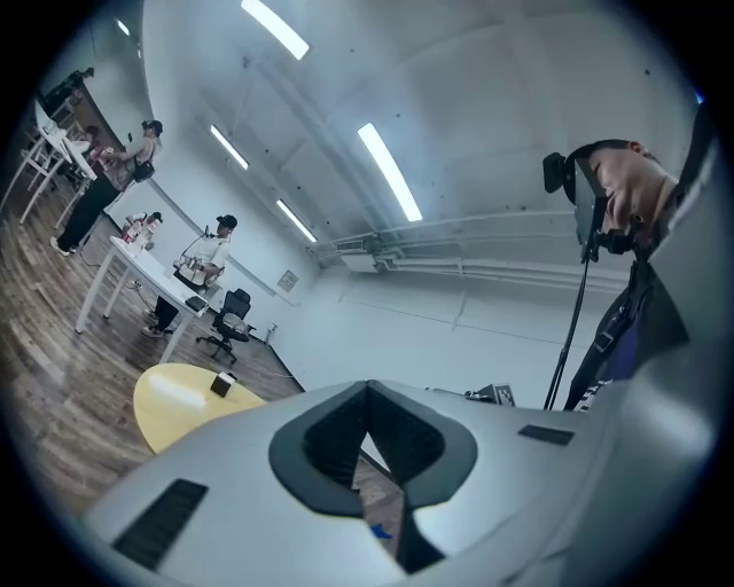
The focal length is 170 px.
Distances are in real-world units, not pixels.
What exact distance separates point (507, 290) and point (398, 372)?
2.369 meters

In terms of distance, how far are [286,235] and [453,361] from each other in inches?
242.12

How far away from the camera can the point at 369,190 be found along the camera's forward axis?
10.515ft

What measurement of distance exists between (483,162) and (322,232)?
4.202m

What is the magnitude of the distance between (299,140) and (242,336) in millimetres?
4112

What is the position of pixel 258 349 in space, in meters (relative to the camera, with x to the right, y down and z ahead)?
(-3.236, 1.660, 4.429)

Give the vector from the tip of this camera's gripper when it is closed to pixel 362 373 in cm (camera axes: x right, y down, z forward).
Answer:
(-12.3, 148.1, 299.0)

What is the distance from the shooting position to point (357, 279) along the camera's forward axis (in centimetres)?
503.2

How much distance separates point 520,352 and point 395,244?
3.177 m

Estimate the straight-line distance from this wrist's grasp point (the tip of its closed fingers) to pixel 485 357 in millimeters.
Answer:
2834

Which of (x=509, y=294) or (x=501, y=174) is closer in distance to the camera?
(x=501, y=174)

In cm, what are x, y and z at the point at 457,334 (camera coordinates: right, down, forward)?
(144.8, 68.7, 262.5)

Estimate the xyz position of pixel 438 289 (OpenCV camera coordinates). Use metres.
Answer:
(1.401, -0.063, 3.332)

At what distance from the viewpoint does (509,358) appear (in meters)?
1.975

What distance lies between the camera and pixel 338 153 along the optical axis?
2.754m

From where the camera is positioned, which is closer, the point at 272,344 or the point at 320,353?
the point at 320,353

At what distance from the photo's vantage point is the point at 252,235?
4824mm

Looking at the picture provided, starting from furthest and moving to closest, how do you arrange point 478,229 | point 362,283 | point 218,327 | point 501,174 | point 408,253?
point 362,283 → point 408,253 → point 478,229 → point 218,327 → point 501,174

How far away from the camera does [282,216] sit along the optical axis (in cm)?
508.4

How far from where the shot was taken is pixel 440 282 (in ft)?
11.143

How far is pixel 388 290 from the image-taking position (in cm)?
405.9

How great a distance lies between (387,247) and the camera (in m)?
3.930

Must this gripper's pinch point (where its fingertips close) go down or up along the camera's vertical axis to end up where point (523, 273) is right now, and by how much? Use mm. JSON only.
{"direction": "up", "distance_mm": 327}

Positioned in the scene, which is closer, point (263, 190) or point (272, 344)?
point (263, 190)

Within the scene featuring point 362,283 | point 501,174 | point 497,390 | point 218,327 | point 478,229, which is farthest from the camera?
point 362,283

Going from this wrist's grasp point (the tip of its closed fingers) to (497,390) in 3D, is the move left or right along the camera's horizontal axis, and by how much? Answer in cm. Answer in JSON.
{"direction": "right", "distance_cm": 25.7}

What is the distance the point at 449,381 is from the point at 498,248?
270.1 centimetres
